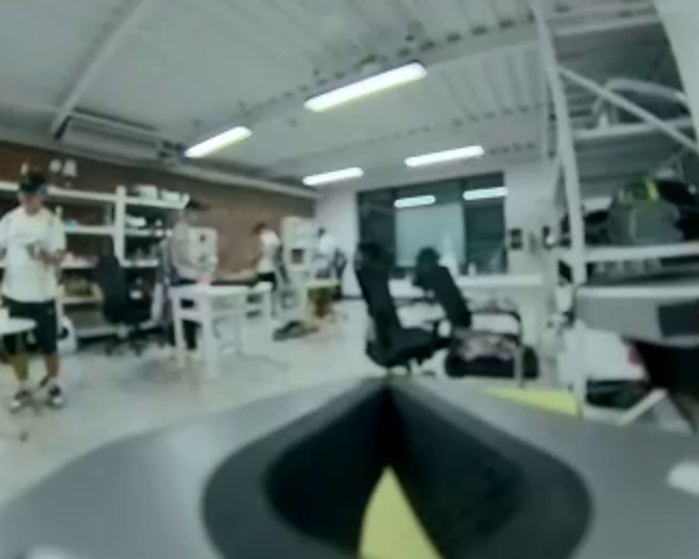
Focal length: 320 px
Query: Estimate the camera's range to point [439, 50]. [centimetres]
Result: 230.3 centimetres
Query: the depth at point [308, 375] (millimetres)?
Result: 2929 millimetres
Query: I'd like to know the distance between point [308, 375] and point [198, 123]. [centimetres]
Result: 353.6 centimetres
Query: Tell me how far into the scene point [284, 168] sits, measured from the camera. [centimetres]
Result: 562.8 centimetres
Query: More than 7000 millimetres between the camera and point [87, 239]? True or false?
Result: false
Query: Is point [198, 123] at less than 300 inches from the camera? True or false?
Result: true
